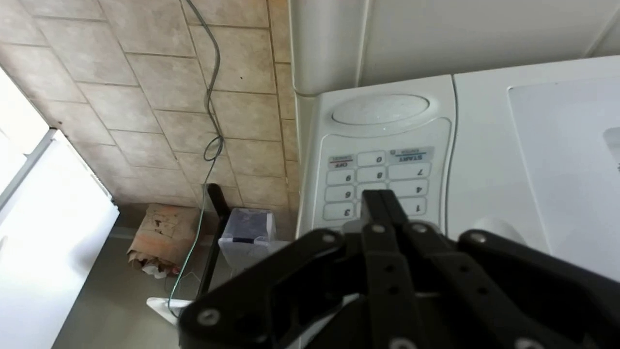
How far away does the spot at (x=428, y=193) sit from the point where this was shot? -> 19.7 cm
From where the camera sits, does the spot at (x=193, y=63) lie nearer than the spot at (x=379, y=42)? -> no
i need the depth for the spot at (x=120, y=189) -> 237.6 cm
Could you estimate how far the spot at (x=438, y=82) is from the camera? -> 24.3 cm
